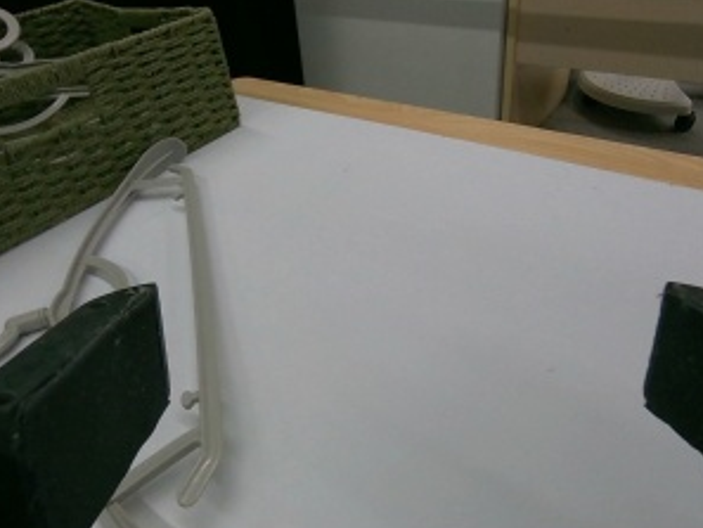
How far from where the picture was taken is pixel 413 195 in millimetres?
421

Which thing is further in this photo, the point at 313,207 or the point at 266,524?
the point at 313,207

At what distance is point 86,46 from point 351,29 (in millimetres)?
1124

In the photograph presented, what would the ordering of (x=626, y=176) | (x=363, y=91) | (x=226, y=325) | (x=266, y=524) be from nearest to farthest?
(x=266, y=524)
(x=226, y=325)
(x=626, y=176)
(x=363, y=91)

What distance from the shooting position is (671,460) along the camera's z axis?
223 mm

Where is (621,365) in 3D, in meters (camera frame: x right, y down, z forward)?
(0.141, 0.053, 0.266)

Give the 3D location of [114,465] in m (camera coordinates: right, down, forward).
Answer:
(-0.036, 0.030, 0.077)

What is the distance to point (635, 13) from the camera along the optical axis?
1211 mm

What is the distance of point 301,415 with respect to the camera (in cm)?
26.5

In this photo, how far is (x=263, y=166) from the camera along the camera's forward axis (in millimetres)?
488

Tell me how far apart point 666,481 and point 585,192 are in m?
0.24

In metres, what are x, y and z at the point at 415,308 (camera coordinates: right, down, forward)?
(0.040, 0.028, 0.318)

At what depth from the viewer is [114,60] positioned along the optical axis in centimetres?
44.6

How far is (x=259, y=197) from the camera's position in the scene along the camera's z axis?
1.457 ft

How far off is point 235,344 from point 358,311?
0.08 m

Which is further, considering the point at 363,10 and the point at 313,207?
the point at 363,10

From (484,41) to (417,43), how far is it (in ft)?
0.67

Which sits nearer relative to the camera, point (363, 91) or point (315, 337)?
point (315, 337)

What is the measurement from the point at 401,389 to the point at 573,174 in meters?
0.26

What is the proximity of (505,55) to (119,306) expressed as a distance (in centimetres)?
154.6

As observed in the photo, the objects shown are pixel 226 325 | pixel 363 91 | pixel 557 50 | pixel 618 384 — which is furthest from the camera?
pixel 363 91

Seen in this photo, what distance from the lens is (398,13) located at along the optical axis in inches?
59.70

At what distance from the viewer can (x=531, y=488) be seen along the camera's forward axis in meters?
0.22
